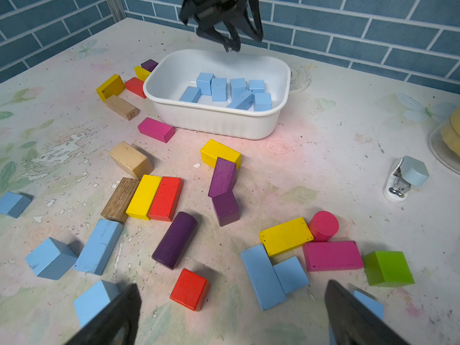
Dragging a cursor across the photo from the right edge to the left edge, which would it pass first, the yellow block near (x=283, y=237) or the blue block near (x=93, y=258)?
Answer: the yellow block
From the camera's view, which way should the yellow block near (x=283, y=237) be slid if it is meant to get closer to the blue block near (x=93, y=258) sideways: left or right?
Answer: left
